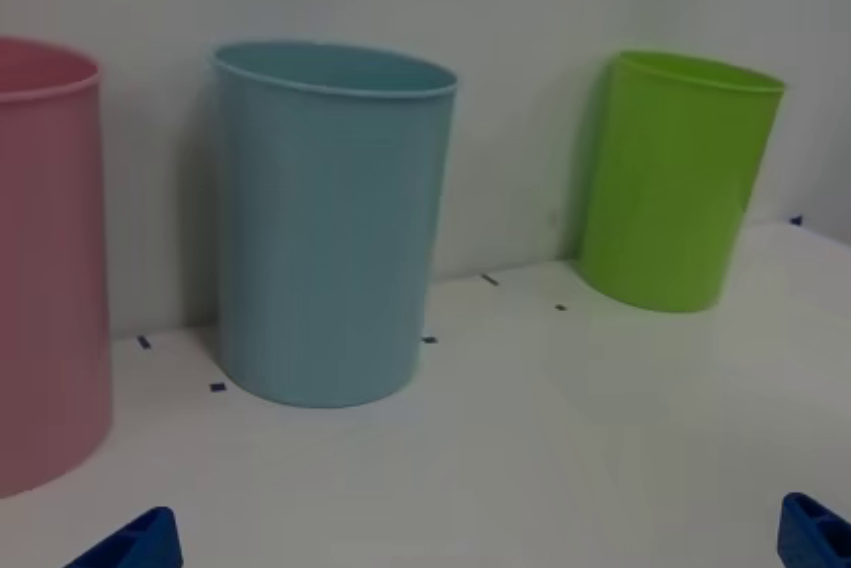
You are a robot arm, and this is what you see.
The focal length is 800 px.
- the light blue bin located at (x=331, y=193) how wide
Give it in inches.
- About 5.6in across.
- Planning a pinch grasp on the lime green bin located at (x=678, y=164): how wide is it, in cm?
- It's about 14.8cm across.
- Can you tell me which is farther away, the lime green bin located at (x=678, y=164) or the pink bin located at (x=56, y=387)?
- The lime green bin is further away.
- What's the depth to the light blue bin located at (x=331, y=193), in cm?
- I'd say 49.1cm.
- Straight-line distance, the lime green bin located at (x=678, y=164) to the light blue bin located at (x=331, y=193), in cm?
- 36.2cm
